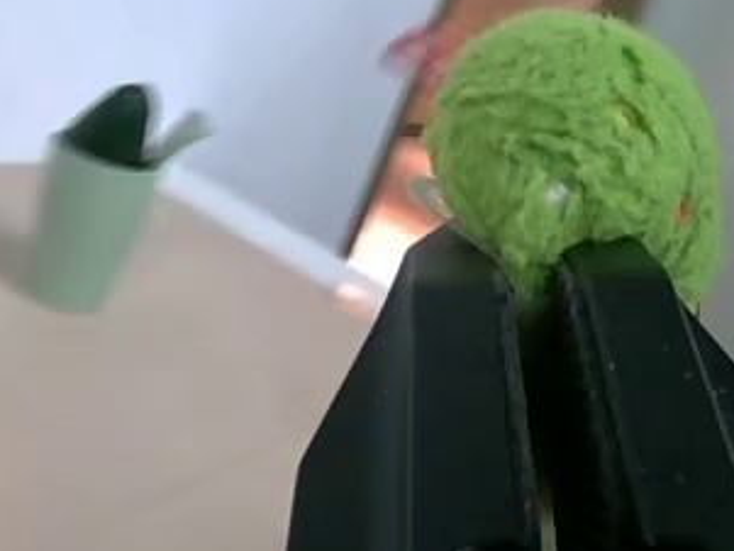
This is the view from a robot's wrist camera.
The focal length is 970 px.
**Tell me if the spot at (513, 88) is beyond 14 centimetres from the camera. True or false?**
False

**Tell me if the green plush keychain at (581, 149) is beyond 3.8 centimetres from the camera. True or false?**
True

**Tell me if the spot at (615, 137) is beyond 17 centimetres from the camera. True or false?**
False

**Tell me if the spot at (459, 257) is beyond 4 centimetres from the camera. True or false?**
True

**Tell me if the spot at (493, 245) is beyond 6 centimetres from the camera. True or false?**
True

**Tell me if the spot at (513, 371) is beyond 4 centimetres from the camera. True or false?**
True

